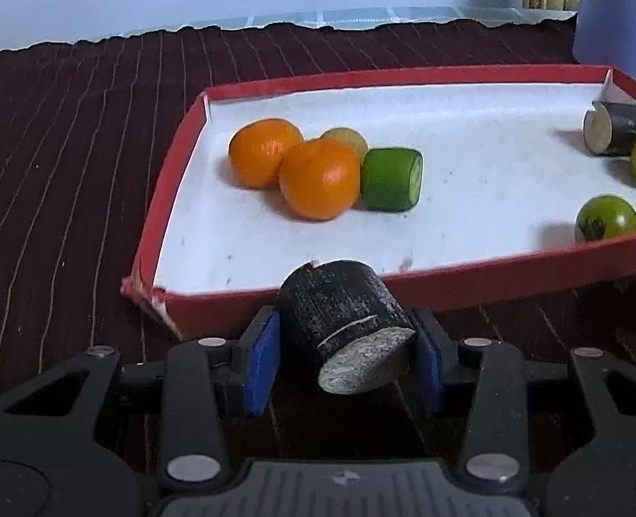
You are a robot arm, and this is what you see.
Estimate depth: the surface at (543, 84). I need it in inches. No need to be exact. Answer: 13 in
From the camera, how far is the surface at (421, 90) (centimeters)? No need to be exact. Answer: 33 cm
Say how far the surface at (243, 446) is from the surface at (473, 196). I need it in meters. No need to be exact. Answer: 0.18 m
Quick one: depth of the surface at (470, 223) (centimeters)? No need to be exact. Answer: 25 cm
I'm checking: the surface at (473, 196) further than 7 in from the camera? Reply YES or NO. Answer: YES
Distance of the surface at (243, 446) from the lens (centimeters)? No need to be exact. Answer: 17 cm
